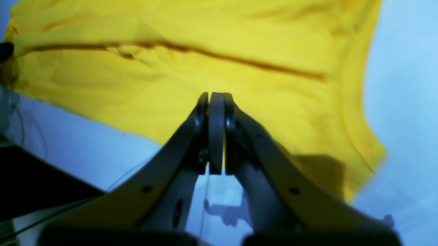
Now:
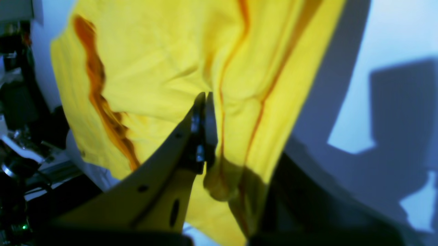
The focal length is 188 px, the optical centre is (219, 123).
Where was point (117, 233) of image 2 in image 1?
on the gripper
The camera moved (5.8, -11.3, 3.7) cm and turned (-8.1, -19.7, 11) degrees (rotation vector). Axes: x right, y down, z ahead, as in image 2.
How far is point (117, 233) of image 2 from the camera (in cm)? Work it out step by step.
In image 1: it moves with the camera, so can't triangulate
Estimated depth: about 3.8 cm
